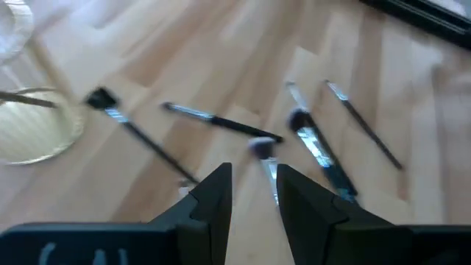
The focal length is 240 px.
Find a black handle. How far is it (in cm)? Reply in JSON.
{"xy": [218, 121], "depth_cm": 24.6}
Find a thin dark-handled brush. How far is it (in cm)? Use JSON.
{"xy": [298, 124], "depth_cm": 26.7}
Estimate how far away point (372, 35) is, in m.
0.384
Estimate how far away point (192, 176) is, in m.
0.215
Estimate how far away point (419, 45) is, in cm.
40.1
